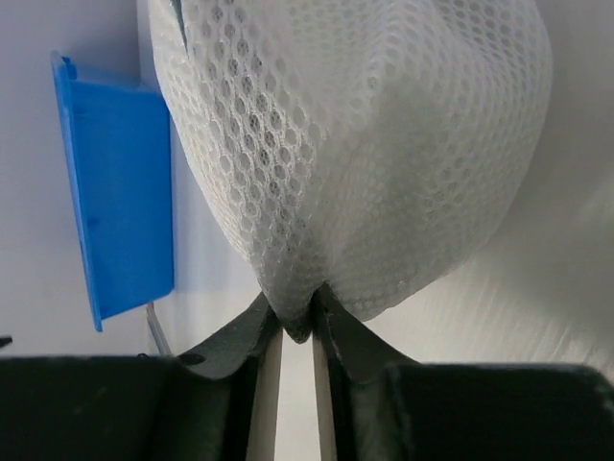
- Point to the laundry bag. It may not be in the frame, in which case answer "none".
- (355, 144)
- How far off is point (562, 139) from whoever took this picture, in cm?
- approximately 11.9 centimeters
